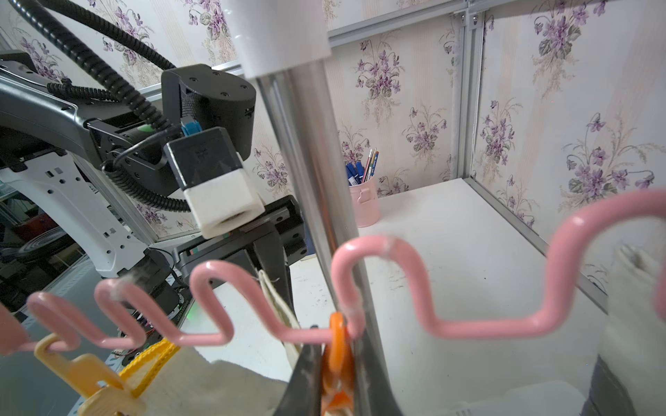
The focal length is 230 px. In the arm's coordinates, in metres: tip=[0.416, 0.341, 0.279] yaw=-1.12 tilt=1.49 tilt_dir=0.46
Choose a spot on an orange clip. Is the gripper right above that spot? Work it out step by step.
Orange clip: at (337, 346)
Going straight down, the gripper lands at: (336, 339)
Error right in the picture: about 0.004 m
Error up in the picture: about -0.012 m
Picture right, in the arm's axes = (cos(yaw), sin(yaw)) = (cos(-1.12), sin(-1.12)) = (0.436, -0.900)
Picture up, in the arm's axes = (-sin(yaw), cos(yaw)) = (0.900, 0.436)
Move = error right * picture right + error up * picture up = 0.004 * (0.436, -0.900) + (-0.012) * (0.900, 0.436) = (-0.009, -0.009) m
Goal = tip + move = (0.416, 0.341) + (-0.009, -0.009) = (0.407, 0.332) m
Distance to move = sqrt((-0.009)^2 + (-0.009)^2) = 0.013 m
Lined up (within 0.02 m)? 0.013 < 0.02, so yes
